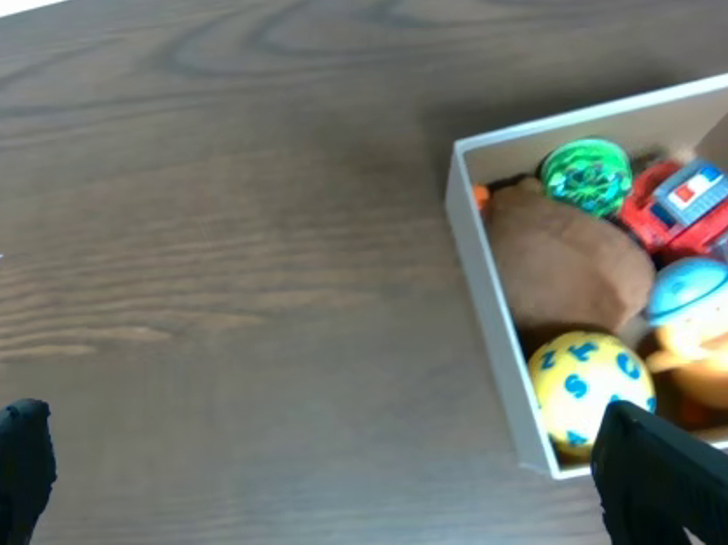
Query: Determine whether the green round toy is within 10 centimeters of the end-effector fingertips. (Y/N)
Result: N
